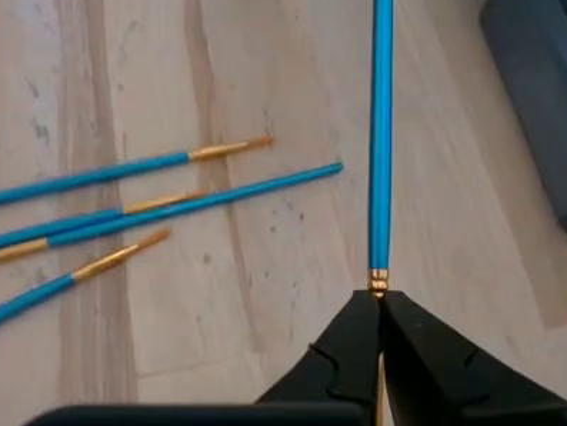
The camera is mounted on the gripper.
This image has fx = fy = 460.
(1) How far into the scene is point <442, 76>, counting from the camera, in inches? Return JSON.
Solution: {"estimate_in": 10.6}
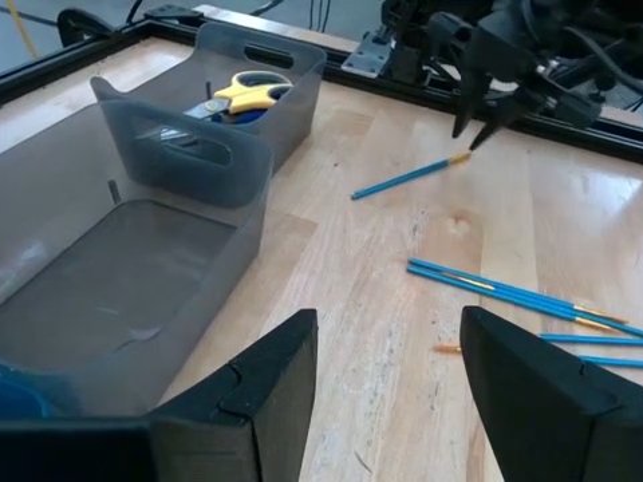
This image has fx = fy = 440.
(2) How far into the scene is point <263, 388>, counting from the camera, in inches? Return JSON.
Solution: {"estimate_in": 2.6}
